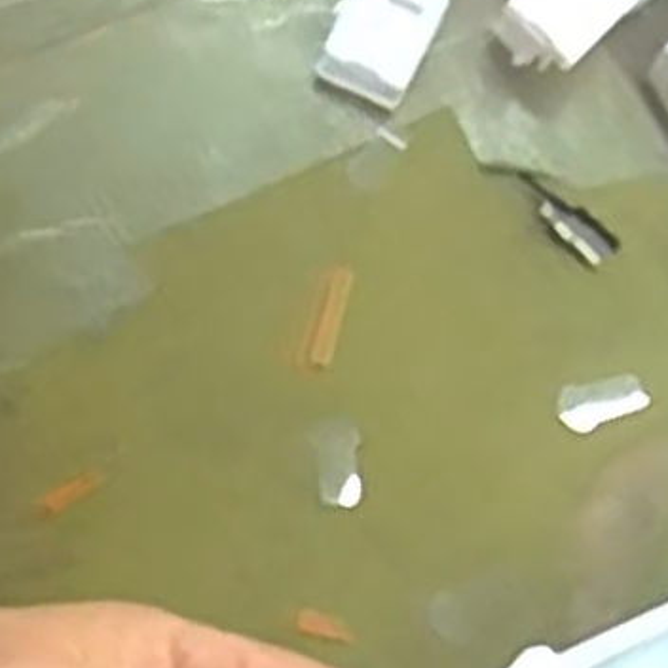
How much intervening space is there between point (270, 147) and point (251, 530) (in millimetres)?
82

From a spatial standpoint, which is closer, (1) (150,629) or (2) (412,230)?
(1) (150,629)

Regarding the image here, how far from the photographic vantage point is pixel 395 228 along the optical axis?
0.310 m

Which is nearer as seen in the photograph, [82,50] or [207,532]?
[207,532]

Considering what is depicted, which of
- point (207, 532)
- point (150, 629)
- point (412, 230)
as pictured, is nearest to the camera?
point (150, 629)

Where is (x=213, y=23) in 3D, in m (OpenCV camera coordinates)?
(-0.026, -0.068, 0.324)

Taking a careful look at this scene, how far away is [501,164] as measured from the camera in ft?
1.045

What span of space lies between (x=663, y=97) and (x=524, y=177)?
1.45 inches

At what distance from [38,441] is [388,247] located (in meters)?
0.082

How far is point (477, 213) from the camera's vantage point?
0.314m

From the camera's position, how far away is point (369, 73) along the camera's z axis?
315 millimetres

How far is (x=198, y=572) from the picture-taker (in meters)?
0.280

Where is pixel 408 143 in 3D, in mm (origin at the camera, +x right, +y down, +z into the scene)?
(16, -41, 318)

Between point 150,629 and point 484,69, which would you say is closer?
point 150,629

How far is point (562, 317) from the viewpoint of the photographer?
30.6 centimetres

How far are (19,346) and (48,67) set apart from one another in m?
0.063

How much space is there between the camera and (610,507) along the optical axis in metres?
0.292

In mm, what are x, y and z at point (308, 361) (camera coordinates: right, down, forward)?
(-5, 5, 296)

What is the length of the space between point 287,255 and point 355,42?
1.92 inches

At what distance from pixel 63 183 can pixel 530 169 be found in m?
0.099

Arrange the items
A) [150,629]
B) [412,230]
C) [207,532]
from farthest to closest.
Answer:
[412,230] > [207,532] > [150,629]

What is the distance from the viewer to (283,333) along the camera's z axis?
0.297 metres

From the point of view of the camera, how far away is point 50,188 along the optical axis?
301 mm
